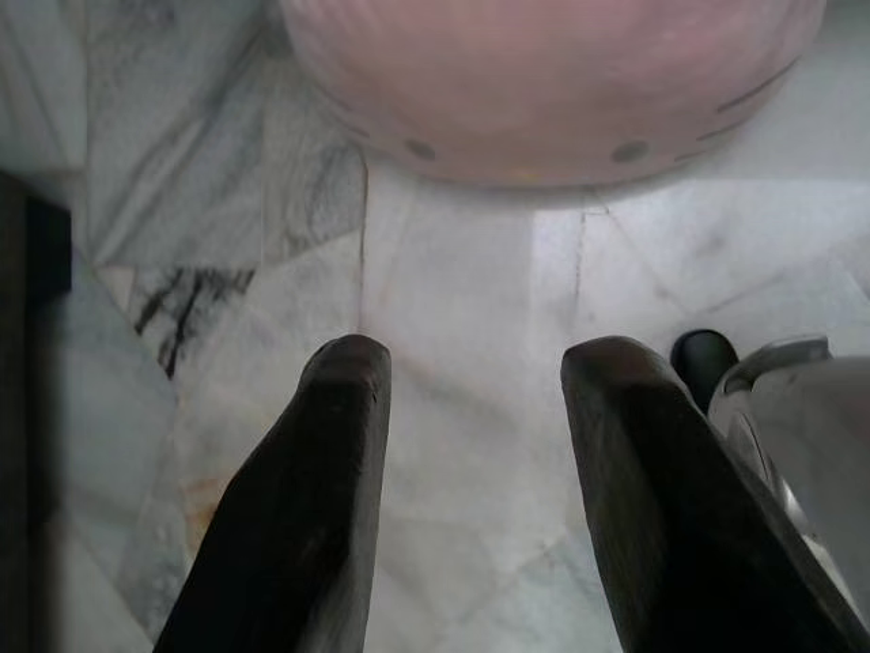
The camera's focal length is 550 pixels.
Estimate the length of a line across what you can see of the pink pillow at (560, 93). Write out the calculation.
Physical span ≈ 35.7 cm
Edge pixels: (325, 93), (771, 93)
Span in pixels = 771 - 325 = 446 px
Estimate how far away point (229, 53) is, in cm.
69.9
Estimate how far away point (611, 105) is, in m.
0.400
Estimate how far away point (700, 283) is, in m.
0.580
